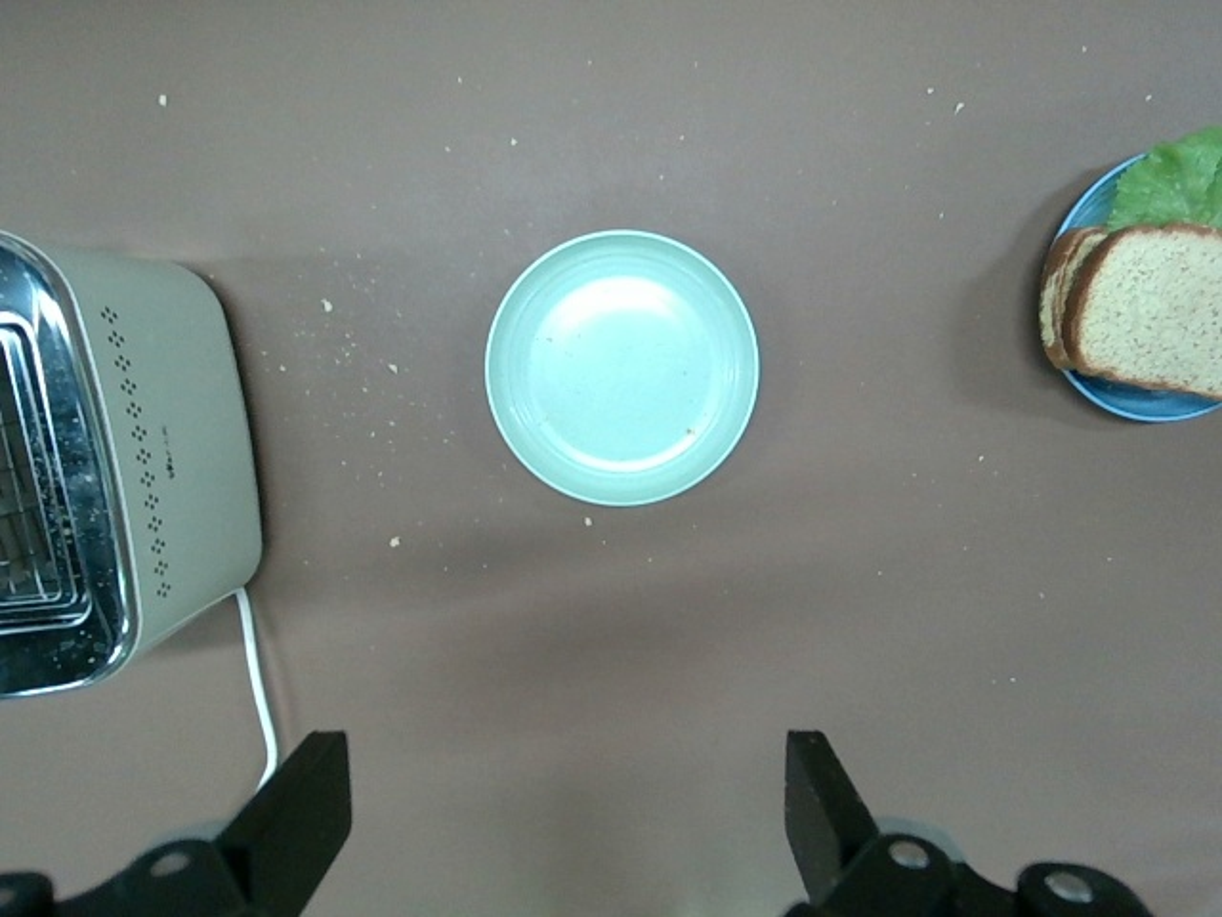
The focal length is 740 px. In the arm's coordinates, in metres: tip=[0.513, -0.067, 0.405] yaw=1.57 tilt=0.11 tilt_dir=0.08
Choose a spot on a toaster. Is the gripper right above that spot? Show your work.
Toaster: at (113, 478)
Spot straight below the gripper: (598, 445)
Gap right in the picture ≈ -0.251 m
Gap up in the picture ≈ 0.018 m (measured parallel to the ground, though from here the point appears below the landing spot)
Picture right, in the arm's axes = (cos(yaw), sin(yaw)) = (cos(1.57), sin(1.57)) = (0.001, 1.000)
Picture up, in the arm's axes = (-sin(yaw), cos(yaw)) = (-1.000, 0.001)
Move = gap right · picture right + gap up · picture up = -0.251 · (0.001, 1.000) + 0.018 · (-1.000, 0.001) = (-0.018, -0.251) m
Goal = tip + move = (0.513, -0.067) + (-0.018, -0.251) = (0.495, -0.318) m
Distance to move = √((-0.018)² + (-0.251)²) = 0.252 m
Lined up (within 0.02 m)? 0.252 ≥ 0.02, so no
